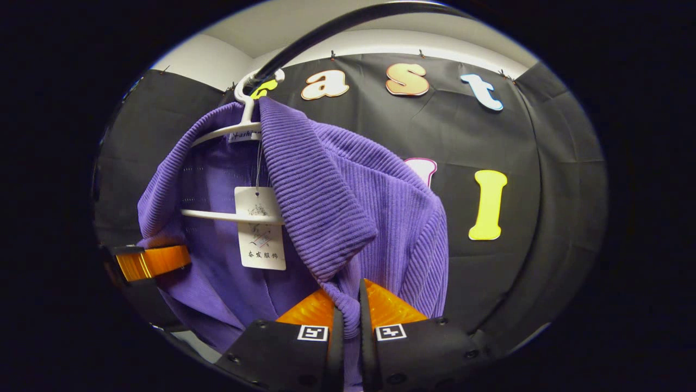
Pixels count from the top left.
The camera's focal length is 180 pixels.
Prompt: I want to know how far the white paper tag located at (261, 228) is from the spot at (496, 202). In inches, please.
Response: 26.5 in

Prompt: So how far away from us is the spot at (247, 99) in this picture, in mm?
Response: 123 mm

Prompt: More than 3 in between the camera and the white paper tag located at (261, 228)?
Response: yes

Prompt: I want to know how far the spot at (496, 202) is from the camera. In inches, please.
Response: 17.6 in

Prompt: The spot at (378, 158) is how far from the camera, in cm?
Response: 13.3 cm

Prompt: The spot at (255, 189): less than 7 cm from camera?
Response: no

